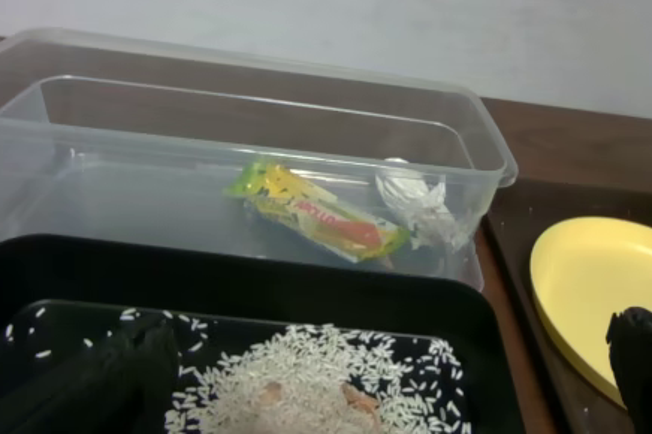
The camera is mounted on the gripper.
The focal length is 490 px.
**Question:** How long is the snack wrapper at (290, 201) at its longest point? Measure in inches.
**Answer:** About 4.1 in.

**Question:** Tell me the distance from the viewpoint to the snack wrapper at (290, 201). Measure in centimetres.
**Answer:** About 27.0 cm.

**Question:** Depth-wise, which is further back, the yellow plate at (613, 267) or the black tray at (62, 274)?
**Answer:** The yellow plate.

